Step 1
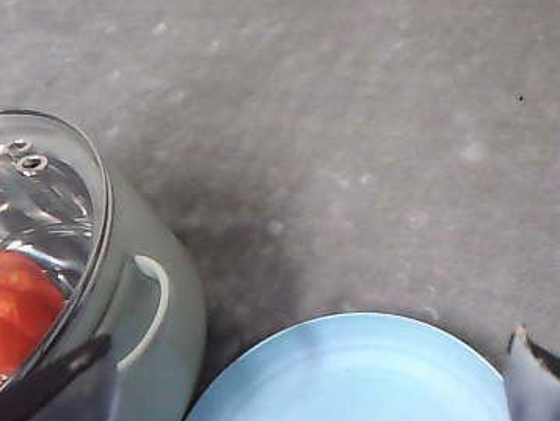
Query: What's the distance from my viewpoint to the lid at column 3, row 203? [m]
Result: 0.462 m.
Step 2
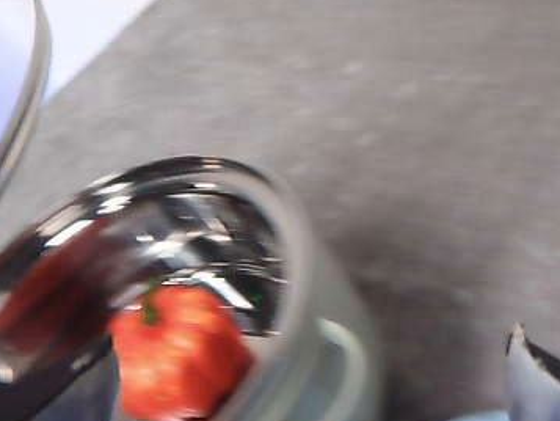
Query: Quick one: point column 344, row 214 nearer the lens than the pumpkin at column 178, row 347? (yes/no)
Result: No.
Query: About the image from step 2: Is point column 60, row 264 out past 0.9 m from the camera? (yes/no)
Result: No.
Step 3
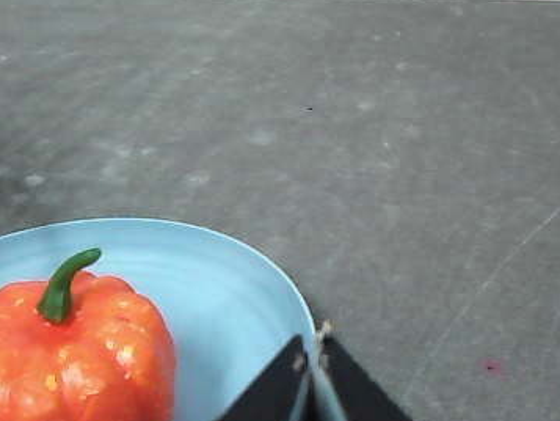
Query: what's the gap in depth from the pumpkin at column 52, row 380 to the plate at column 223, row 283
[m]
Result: 0.108 m.
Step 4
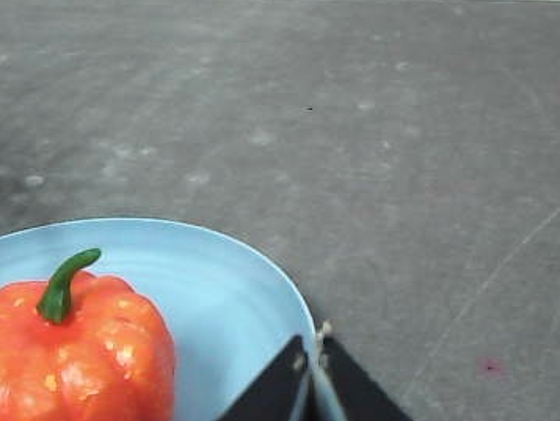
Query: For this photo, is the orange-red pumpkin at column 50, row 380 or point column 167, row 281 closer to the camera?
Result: The orange-red pumpkin at column 50, row 380.
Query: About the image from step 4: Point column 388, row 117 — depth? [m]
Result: 0.492 m.
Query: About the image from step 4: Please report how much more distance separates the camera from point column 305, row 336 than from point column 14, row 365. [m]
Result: 0.053 m.
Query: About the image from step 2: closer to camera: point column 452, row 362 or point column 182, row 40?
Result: Point column 452, row 362.
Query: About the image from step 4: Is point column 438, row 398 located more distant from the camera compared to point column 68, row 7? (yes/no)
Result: No.
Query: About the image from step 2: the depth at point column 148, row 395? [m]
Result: 0.397 m.
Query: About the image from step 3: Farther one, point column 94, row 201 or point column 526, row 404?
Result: Point column 94, row 201.
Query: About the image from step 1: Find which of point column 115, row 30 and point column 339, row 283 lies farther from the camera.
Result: Point column 115, row 30.
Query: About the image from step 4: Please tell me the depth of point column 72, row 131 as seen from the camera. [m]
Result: 0.501 m.
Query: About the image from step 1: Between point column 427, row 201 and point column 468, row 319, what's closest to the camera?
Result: Point column 468, row 319.
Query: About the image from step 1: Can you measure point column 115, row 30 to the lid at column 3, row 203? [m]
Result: 0.331 m.
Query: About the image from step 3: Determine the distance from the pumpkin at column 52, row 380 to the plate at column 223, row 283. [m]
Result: 0.118 m.
